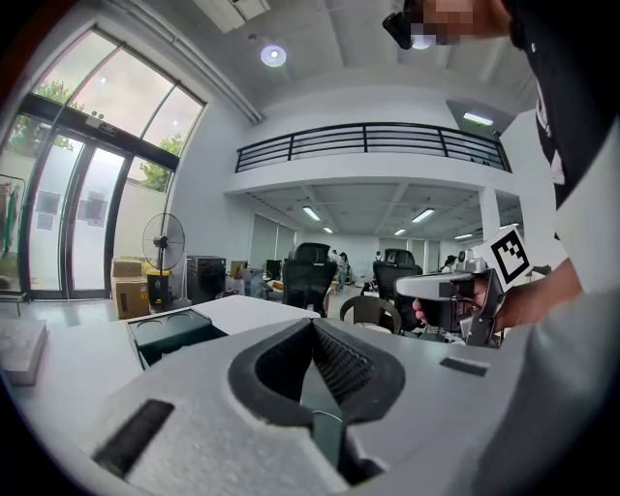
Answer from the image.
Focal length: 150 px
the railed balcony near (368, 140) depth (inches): 93.1
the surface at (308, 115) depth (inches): 115.1
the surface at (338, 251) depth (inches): 220.2
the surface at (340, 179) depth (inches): 95.2
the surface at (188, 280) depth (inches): 82.2
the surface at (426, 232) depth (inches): 178.6
